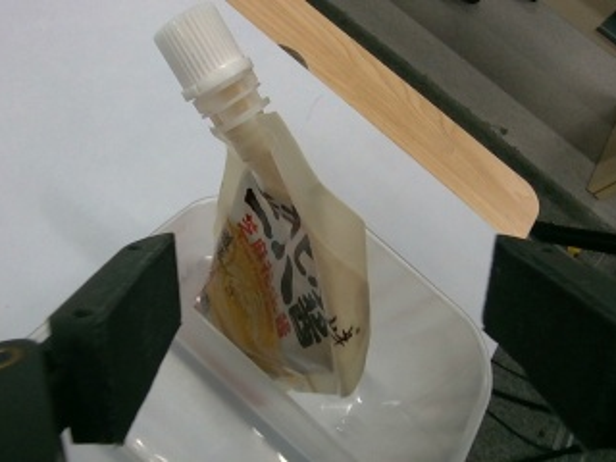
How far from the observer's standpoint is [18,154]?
23.2 cm

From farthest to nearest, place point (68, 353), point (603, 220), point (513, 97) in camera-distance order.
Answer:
point (513, 97)
point (603, 220)
point (68, 353)

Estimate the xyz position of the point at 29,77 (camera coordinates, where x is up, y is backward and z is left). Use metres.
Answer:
(0.096, -0.254, 0.174)

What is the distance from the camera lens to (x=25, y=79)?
0.829 feet

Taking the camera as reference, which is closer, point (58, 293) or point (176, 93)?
point (58, 293)

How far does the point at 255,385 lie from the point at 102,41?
24.9cm

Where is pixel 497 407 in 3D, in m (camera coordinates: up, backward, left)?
(-0.399, -0.952, -0.429)

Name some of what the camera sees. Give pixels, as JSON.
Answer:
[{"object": "container", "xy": [437, 384]}, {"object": "pouch", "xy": [293, 280]}]

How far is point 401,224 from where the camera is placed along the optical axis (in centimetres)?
29.4

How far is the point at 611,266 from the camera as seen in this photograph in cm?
120.4

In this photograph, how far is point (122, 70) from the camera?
27.6cm

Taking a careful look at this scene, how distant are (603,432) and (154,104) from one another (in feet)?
0.913

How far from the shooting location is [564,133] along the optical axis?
4.633 feet

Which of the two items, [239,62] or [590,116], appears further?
[590,116]

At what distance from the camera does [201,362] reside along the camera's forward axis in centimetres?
21.7

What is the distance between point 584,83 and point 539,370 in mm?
1878

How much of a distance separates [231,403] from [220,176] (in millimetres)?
136

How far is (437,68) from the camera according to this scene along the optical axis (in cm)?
136.5
